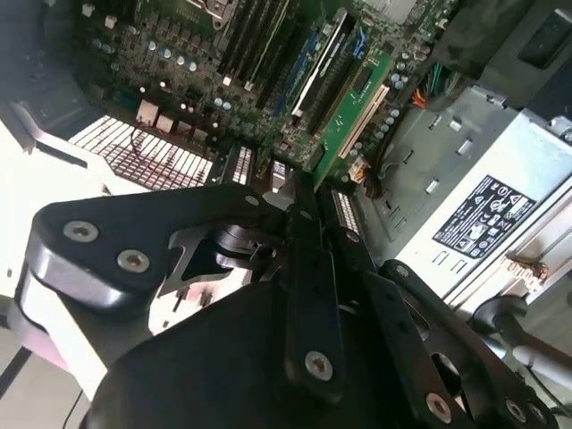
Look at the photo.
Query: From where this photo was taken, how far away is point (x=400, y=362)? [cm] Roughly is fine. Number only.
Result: 7
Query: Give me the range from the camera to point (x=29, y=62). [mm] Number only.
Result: 283
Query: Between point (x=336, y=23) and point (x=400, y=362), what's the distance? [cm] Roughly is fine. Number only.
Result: 27
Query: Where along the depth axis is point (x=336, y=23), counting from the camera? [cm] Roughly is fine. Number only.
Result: 27
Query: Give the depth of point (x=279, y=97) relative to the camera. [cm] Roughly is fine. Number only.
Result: 37
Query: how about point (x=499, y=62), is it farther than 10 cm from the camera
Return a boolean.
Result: true
